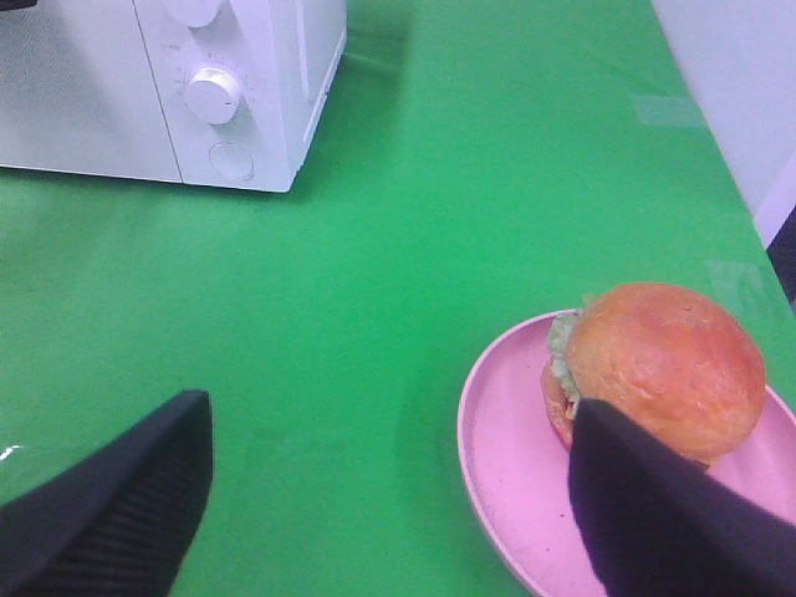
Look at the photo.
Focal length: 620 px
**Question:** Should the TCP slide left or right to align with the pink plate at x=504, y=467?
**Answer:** It's right for the pink plate at x=504, y=467.

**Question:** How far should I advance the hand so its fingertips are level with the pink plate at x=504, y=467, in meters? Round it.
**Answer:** About 0.20 meters along the axis.

